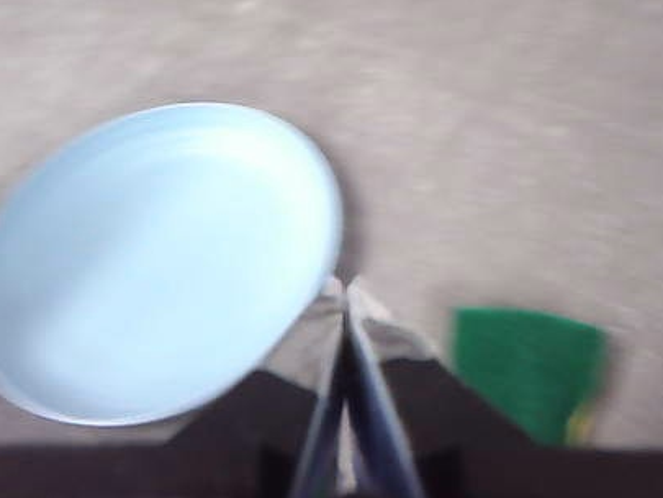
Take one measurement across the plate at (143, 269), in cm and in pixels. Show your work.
True span ≈ 20.0 cm
Edge pixels: (12, 400), (287, 124)
Span in the image = √((287 − 12)² + (400 − 124)²) = 390 px
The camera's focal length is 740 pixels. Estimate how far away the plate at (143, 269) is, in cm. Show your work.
Distance from the camera = focal length × true span ÷ span in the image = 740 × 20.0 ÷ 390 = 37.9 cm
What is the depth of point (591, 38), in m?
0.479
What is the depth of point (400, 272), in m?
0.391
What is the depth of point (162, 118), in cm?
46.1
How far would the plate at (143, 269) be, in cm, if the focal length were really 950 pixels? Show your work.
Distance from the camera = focal length × true span ÷ span in the image = 950 × 20.0 ÷ 390 = 48.7 cm
